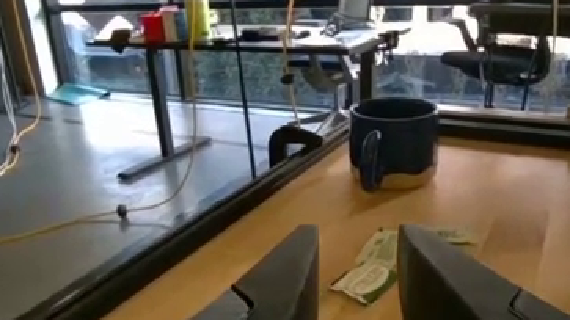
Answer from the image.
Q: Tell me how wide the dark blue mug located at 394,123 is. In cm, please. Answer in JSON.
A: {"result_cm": 10.2}
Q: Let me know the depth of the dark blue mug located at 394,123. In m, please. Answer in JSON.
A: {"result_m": 0.555}
